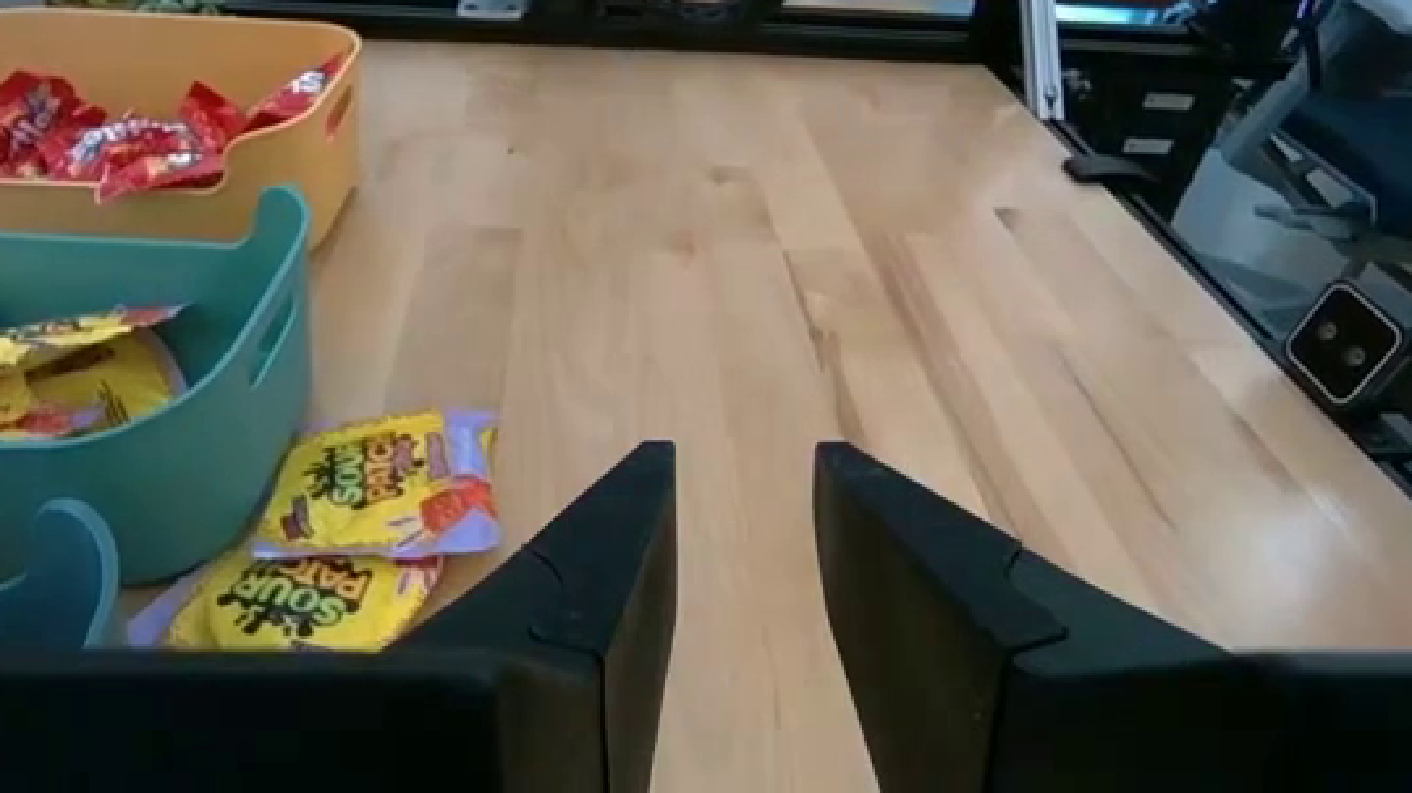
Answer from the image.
Prompt: relative to the orange bin located at (132,58), is the yellow candy packet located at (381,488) left or right in the picture?
Response: Right

Prompt: If you start at the yellow candy packet and move toward the orange bin located at (132,58) in the picture, do you go down or up?
Response: Up

Prompt: With an aperture of 100 mm, is the gripper too narrow for the yellow candy packet?
Response: No

Prompt: To get to the orange bin located at (132,58), which way along the depth axis does the yellow candy packet move, closer to the camera or farther from it?
Response: Farther

